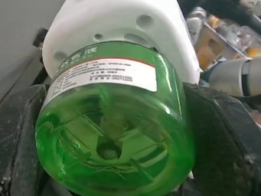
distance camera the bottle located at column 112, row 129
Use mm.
Looks like 81 mm.
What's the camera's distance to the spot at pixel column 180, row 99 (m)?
About 0.086 m from the camera.
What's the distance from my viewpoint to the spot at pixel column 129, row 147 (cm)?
8.5 cm, roughly.
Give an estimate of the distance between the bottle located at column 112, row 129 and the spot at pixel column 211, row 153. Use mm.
25 mm
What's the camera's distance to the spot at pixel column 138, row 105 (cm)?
Looks like 7.5 cm.
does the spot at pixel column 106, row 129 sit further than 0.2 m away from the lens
Nope
